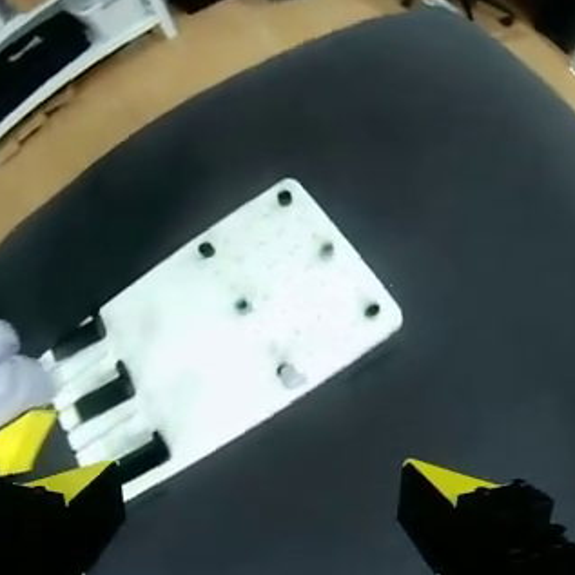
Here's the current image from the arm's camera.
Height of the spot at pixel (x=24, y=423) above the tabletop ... 6.1 inches
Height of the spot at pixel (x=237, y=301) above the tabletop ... 0.6 inches
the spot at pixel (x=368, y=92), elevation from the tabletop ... 0.0 inches
